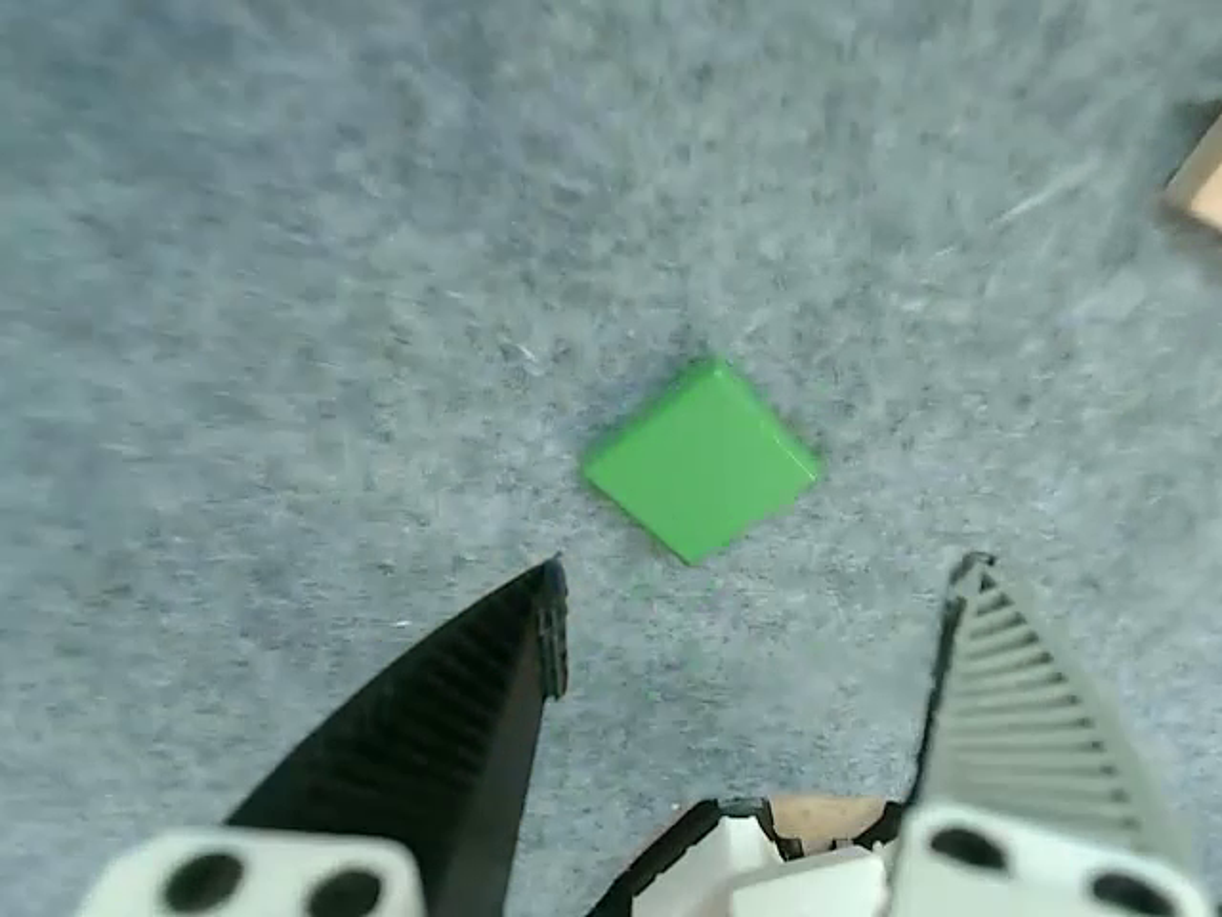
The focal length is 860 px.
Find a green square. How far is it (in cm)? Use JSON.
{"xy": [707, 463], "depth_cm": 16.8}
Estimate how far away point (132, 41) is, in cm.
14.0
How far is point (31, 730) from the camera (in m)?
0.22
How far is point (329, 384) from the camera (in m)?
0.17
